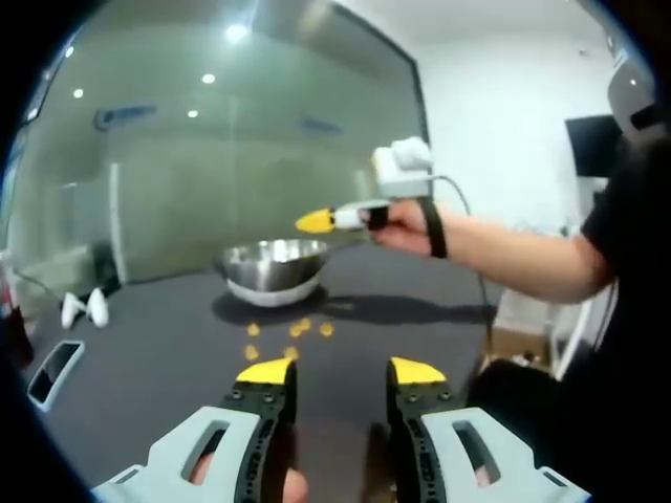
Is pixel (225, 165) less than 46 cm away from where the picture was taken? No.
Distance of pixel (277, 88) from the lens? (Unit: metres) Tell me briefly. In camera coordinates, pixel (277, 88) has a depth of 0.660 m.
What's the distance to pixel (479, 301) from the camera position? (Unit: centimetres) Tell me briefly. Along the camera's viewing axis, pixel (479, 301) is 31.6 cm out.
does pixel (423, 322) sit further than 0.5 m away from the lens No.
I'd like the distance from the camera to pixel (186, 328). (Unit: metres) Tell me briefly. The estimated depth of pixel (186, 328) from the camera is 0.254 m.
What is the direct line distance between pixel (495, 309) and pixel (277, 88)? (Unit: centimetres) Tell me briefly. The Euclidean distance from pixel (495, 309) to pixel (277, 88) measures 96.0 cm.
